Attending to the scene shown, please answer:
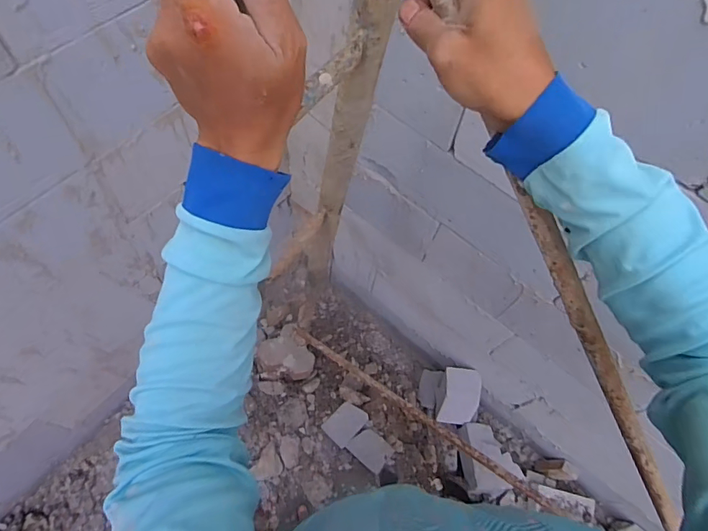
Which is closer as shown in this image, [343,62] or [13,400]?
[343,62]

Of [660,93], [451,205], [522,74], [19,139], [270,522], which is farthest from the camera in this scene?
[270,522]

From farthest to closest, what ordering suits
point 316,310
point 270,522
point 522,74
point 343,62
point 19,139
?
point 316,310, point 270,522, point 19,139, point 343,62, point 522,74

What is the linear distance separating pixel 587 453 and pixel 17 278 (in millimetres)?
1501

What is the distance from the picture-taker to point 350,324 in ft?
5.947

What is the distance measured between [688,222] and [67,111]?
0.821 metres

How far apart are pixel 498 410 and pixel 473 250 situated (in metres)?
0.824

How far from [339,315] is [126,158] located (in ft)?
3.665

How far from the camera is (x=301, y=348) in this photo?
5.372 feet

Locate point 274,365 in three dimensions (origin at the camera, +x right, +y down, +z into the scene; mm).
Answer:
(-282, 354, 1620)

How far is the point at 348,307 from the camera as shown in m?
1.855

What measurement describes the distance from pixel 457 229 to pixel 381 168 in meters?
0.228

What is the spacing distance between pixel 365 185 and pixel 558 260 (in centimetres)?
84.5

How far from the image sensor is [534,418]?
147.4 cm

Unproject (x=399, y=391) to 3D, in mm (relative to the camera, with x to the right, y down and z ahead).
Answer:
(167, 461, 1684)

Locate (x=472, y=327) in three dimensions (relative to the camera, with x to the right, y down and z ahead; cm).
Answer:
(34.2, 17.9, 133.9)

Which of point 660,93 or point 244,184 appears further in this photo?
point 660,93

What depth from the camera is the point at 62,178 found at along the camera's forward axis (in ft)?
2.599

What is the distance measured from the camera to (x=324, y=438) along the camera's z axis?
4.992ft

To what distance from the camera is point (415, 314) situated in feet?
5.078

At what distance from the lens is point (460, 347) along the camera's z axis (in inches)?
58.49

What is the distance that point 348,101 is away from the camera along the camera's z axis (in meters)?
0.530
